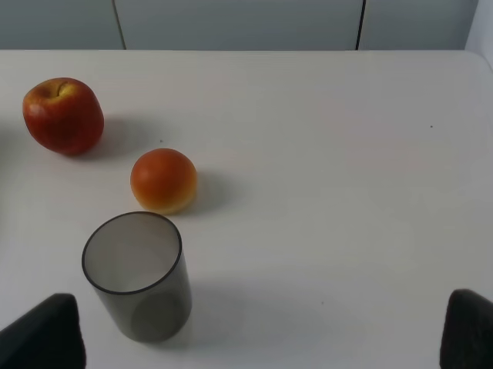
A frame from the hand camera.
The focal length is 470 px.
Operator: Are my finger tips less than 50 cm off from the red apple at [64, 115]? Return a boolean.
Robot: true
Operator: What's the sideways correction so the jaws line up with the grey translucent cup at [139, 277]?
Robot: left by 8.7 cm
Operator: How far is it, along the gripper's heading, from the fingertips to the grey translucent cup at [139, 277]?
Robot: 23.9 cm
